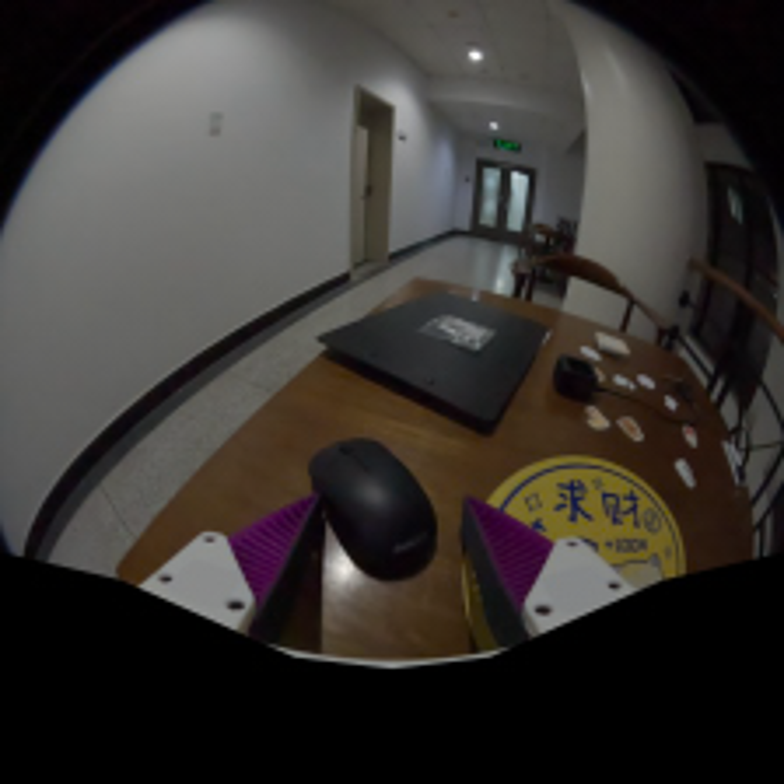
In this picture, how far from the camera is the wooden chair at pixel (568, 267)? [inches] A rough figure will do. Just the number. 42
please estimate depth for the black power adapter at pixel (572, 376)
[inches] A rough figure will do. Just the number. 12
